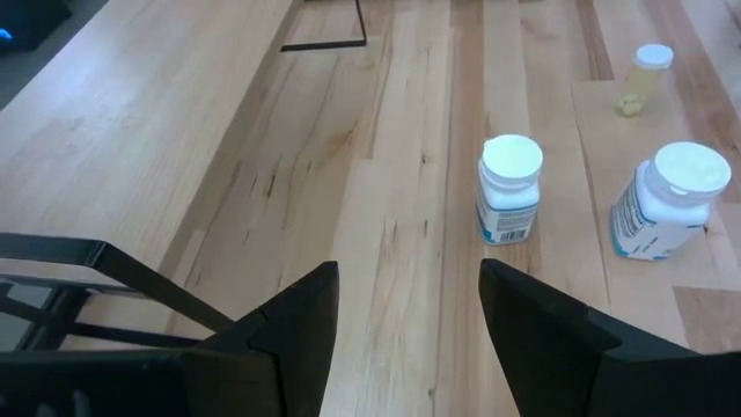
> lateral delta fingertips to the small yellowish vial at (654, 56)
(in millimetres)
right by 222 millimeters
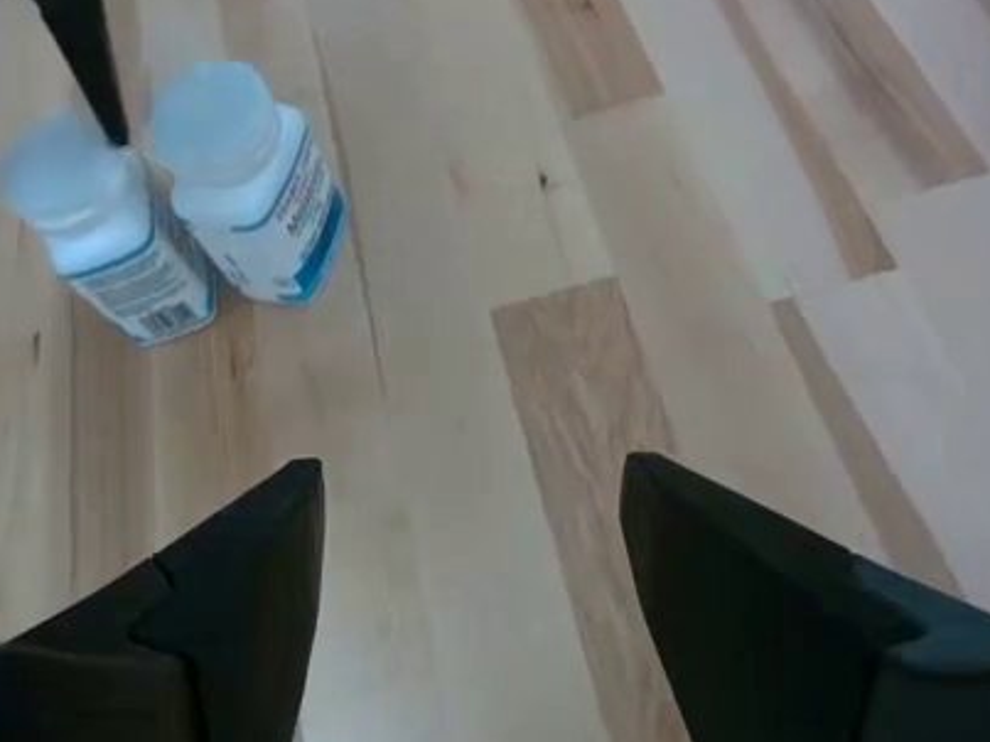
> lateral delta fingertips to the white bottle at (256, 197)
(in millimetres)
left by 56 millimeters
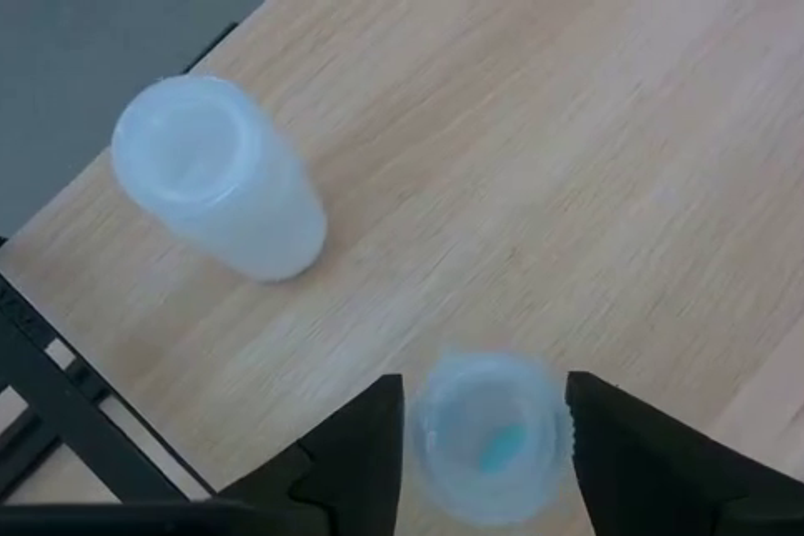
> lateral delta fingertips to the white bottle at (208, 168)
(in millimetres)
left by 54 millimeters
